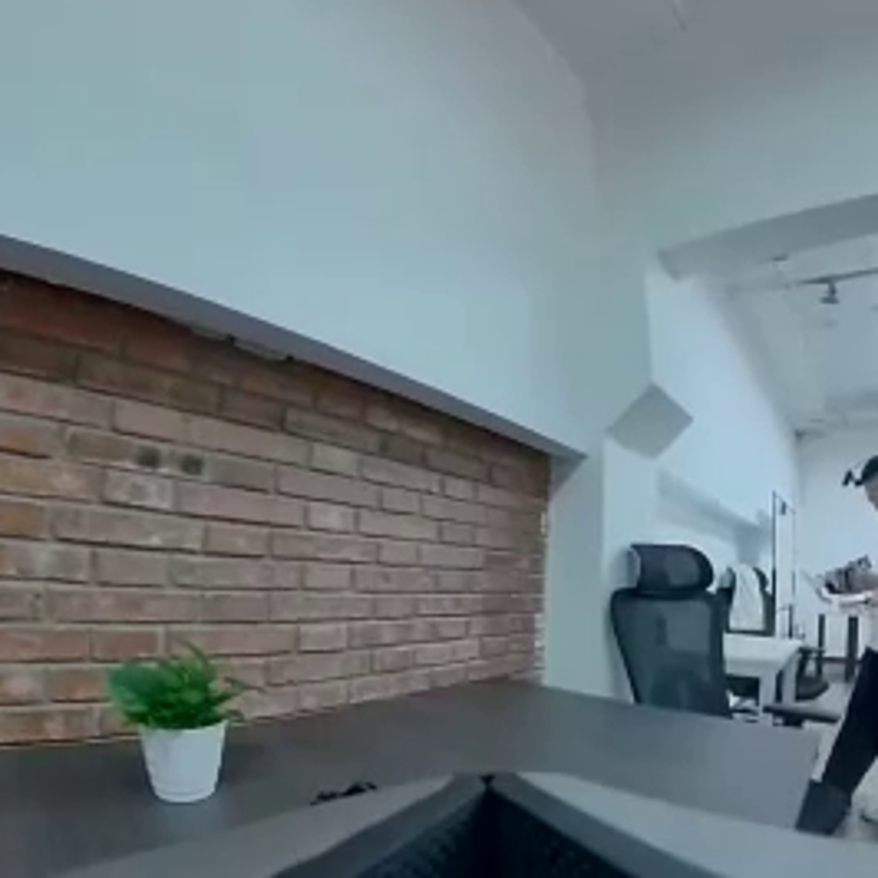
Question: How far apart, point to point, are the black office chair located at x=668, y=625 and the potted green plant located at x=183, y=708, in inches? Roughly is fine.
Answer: 51 inches

